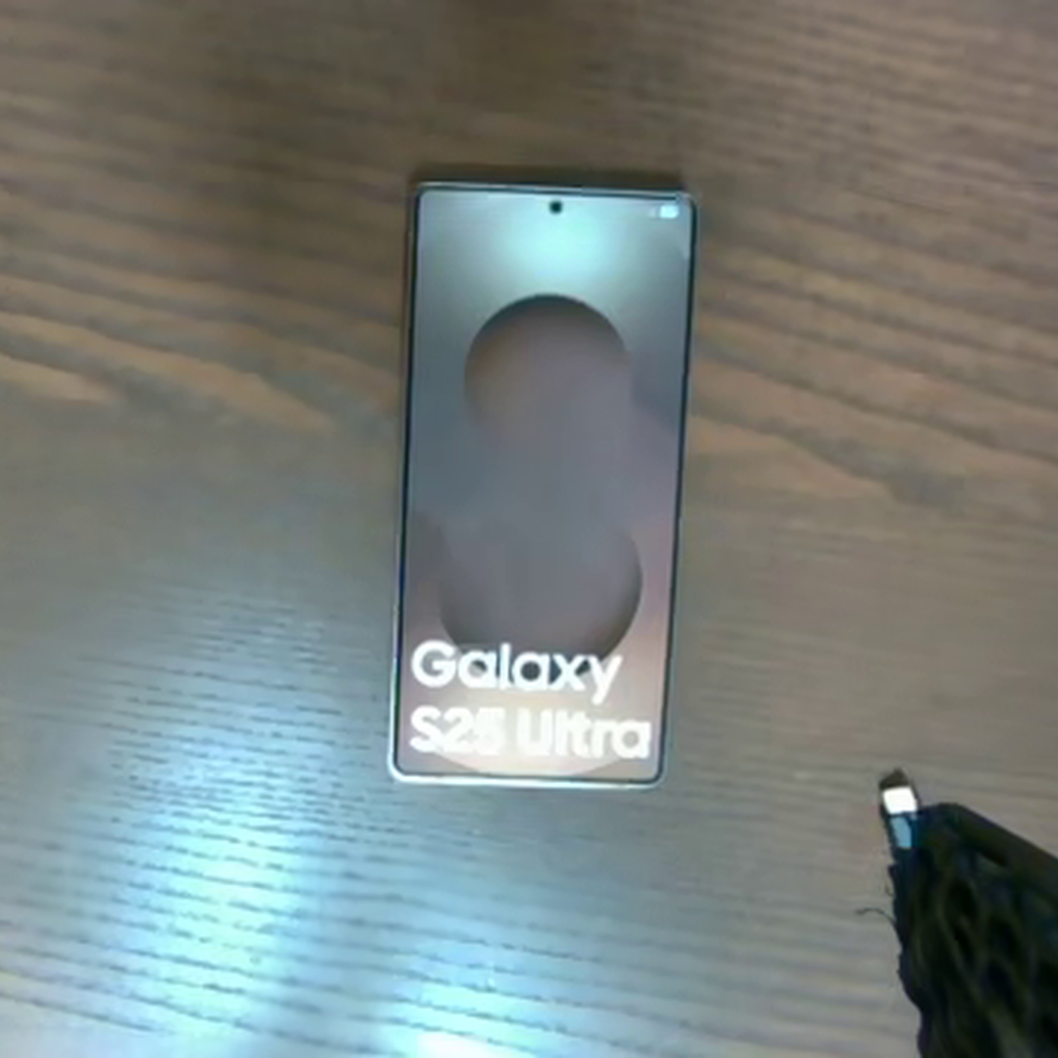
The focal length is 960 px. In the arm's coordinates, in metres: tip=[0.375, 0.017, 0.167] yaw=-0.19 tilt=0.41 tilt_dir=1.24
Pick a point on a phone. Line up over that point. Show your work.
Phone: pixel (548, 260)
Where the gripper would land: (360, 622)
Error right in the image ≈ 0.048 m
Error up in the image ≈ 0.098 m
Image right, in the arm's axes = (cos(yaw), sin(yaw)) = (cos(-0.19), sin(-0.19)) = (0.982, -0.189)
Image up, in the arm's axes = (-sin(yaw), cos(yaw)) = (0.189, 0.982)
Move = error right × image right + error up × image up = 0.048 × (0.982, -0.189) + 0.098 × (0.189, 0.982) = (0.066, 0.087) m
New position = tip + move = (0.375, 0.017) + (0.066, 0.087) = (0.441, 0.104) m
Length of the move = √(0.066² + 0.087²) = 0.109 m
Lined up before the move (within 0.02 m)? 0.109 ≥ 0.02, so no
